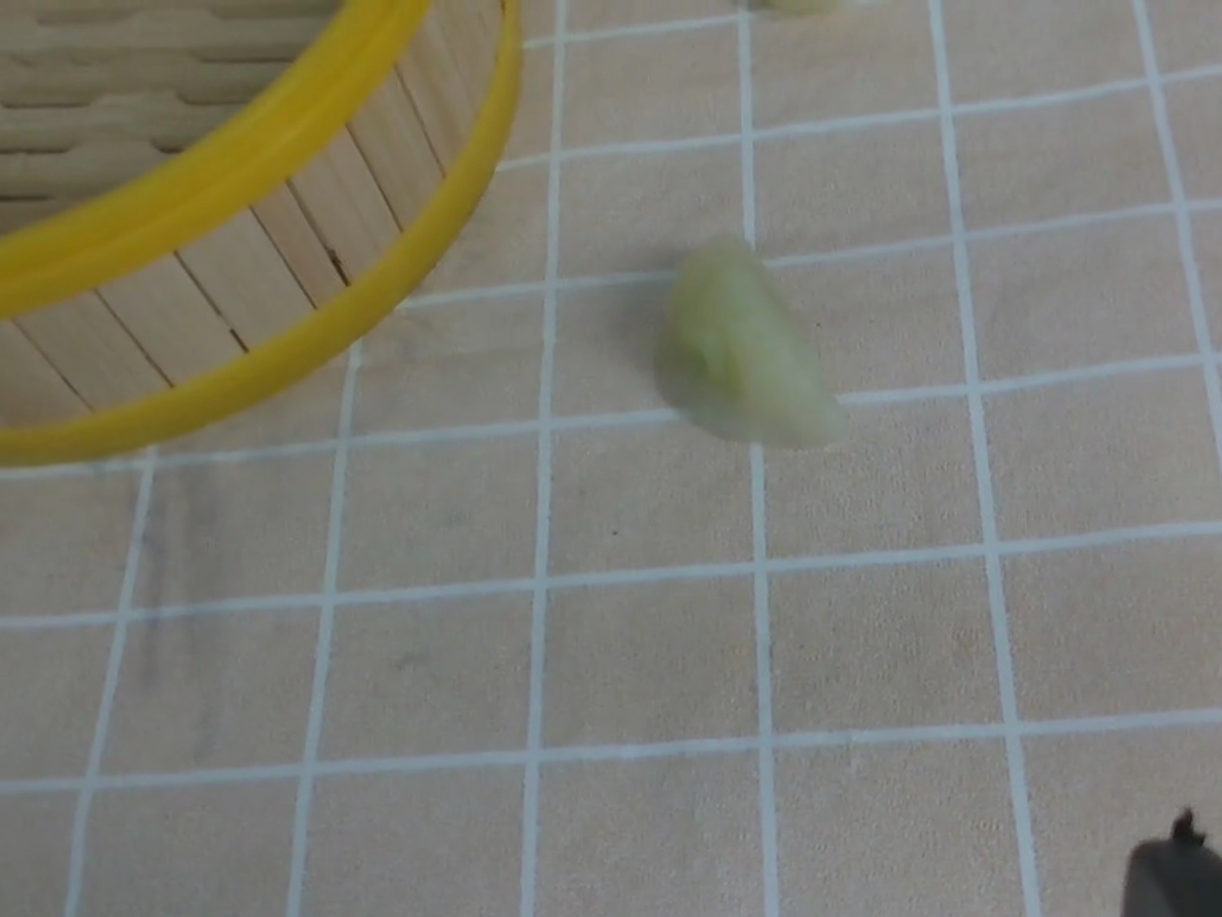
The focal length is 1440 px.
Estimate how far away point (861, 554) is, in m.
0.30
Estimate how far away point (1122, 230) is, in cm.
32.7
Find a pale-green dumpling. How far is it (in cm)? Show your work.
Pixel: (742, 363)
Edge pixels: (678, 274), (789, 447)
Span in the image = √((789 − 678)² + (447 − 274)²) = 206 px
Physical span ≈ 4.6 cm
Depth = focal length × physical span ÷ span in the image = 1440 × 4.6 ÷ 206 = 32.2 cm
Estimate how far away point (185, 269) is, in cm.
30.8
